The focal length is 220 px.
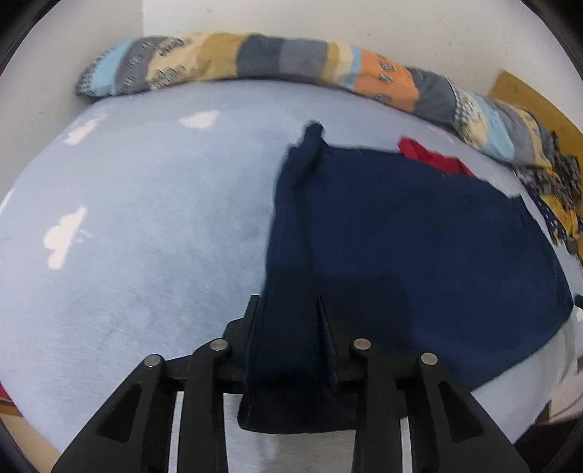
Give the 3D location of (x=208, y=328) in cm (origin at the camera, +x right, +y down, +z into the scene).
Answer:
(-6.3, 6.6, 15.9)

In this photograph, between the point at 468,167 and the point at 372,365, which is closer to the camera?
the point at 372,365

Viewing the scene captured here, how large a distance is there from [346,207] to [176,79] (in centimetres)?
63.5

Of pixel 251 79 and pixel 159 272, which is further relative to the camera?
pixel 251 79

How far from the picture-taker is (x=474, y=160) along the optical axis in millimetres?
421

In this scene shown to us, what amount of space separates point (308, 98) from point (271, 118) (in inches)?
6.25

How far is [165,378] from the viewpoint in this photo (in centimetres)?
6.1

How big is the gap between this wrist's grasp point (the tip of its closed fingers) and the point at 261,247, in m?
0.084

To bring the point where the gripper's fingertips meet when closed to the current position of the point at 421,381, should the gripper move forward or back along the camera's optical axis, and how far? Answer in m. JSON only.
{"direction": "back", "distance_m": 0.075}

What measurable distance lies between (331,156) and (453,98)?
52.6 cm

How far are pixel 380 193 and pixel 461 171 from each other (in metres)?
0.256

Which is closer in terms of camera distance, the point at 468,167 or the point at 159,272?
the point at 159,272

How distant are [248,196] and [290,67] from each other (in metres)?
0.453

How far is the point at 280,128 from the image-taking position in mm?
336

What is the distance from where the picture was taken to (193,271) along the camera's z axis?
18.4 cm

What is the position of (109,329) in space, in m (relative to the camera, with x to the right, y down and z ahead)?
(-0.161, 0.077, 0.142)

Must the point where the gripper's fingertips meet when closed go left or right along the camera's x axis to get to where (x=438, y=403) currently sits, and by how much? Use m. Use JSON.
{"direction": "right", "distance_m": 0.045}

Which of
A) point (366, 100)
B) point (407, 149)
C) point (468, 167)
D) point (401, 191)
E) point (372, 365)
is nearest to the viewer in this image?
point (372, 365)

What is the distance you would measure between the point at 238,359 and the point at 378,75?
65.2 cm

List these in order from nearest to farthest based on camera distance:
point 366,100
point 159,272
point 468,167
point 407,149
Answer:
point 159,272 < point 407,149 < point 468,167 < point 366,100

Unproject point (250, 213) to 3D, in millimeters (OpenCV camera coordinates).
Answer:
(-39, -30, 225)

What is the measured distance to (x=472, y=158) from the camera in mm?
426

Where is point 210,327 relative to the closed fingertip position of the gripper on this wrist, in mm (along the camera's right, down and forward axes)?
(-61, 31, 29)

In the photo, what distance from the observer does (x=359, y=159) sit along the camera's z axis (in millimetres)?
246

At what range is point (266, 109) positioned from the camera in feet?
1.252

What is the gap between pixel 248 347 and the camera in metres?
0.080

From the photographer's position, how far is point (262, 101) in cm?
40.5
